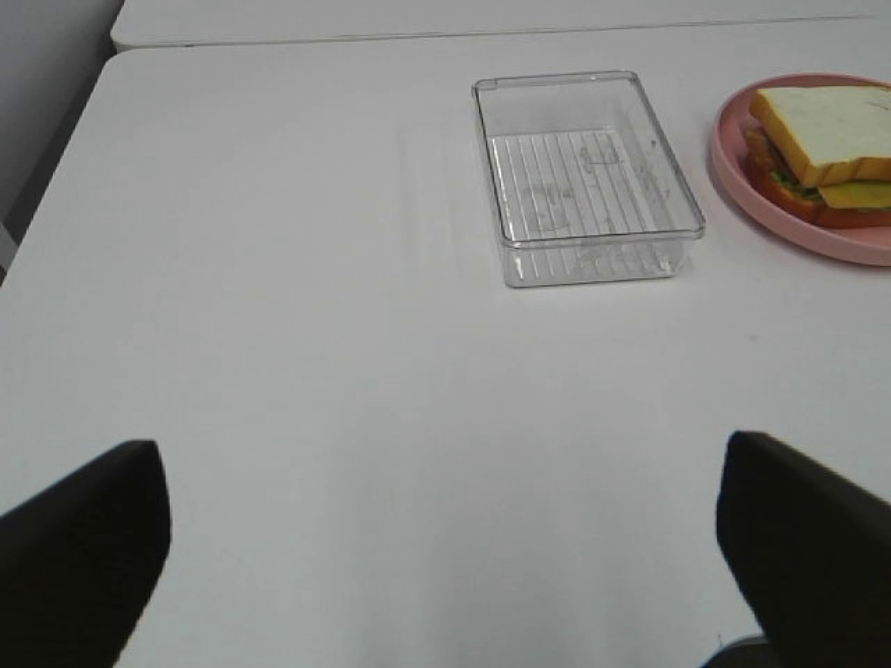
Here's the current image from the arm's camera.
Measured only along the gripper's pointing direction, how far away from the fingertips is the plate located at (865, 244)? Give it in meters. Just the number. 0.338
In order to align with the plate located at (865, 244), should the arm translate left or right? right
